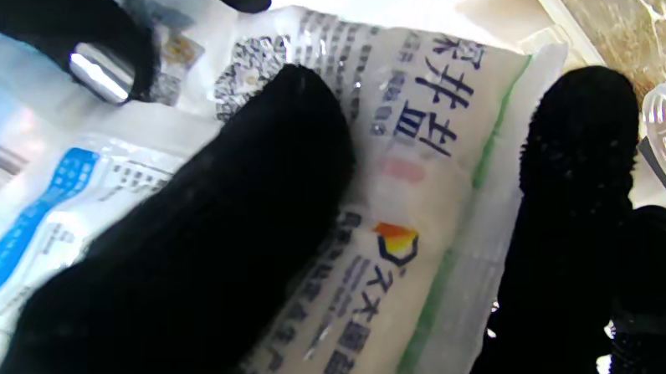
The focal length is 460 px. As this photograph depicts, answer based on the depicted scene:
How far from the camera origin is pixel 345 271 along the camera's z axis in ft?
0.251

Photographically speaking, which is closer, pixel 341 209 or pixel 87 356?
pixel 87 356

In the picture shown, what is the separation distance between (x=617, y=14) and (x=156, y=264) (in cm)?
57.5

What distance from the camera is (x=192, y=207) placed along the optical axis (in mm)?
68

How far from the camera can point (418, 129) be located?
84 mm

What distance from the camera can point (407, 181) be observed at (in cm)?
8.1

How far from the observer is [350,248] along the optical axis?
7.8 centimetres

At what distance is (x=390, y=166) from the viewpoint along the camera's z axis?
3.22 inches

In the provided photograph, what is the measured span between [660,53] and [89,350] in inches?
20.78

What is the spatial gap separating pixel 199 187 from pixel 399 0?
3.475 ft

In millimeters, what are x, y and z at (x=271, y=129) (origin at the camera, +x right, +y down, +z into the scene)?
(-9, -9, 76)

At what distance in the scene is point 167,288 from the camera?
0.208ft

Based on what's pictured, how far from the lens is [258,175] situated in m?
0.072

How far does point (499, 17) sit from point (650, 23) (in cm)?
46.7

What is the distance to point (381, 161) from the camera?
3.25 inches

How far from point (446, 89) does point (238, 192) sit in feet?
0.142

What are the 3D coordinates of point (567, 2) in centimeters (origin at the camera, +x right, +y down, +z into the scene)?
(33.3, -26.1, 62.7)

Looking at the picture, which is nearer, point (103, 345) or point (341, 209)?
point (103, 345)

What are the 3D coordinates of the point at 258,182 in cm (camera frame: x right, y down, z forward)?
(-1.1, -0.1, 7.2)
